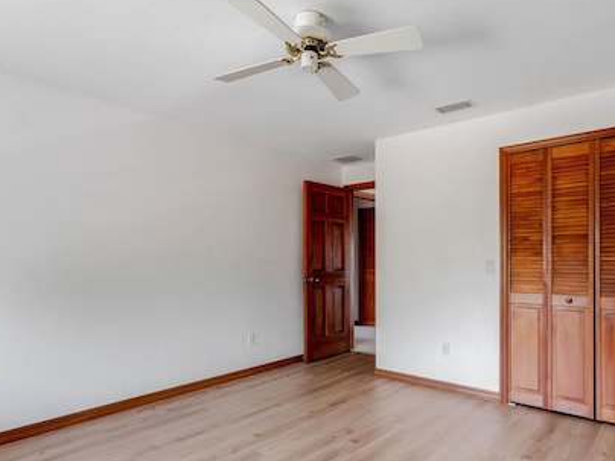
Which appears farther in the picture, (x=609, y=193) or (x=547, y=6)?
(x=609, y=193)

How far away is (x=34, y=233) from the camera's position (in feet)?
10.3

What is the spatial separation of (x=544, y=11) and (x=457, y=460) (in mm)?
2554

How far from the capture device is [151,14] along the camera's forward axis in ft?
7.61

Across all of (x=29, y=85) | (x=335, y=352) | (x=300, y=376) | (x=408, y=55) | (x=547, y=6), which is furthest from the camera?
(x=335, y=352)

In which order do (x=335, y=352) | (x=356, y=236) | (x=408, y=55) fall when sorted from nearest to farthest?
(x=408, y=55) → (x=335, y=352) → (x=356, y=236)

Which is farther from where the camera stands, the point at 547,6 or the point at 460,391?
the point at 460,391

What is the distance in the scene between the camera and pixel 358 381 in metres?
4.20

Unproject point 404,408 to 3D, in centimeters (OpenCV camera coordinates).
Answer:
(80, 147, 340)

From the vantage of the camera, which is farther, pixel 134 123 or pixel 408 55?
pixel 134 123

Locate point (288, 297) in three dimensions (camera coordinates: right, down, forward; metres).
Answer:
(-0.21, 0.80, 4.99)

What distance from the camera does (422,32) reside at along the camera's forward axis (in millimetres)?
2411

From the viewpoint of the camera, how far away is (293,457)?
2.59 meters

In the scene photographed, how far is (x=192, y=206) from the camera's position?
4.11 meters

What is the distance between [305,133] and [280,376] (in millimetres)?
2526

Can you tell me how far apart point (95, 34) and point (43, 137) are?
1081 mm

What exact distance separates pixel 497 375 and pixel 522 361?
0.26m

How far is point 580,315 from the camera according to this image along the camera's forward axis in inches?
124

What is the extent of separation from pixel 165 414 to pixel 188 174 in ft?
6.95

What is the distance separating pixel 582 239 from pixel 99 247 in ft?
12.4

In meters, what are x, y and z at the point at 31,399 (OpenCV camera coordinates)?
(-1.94, 1.20, 3.02)

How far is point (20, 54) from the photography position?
2784mm

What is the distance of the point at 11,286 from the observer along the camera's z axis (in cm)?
299
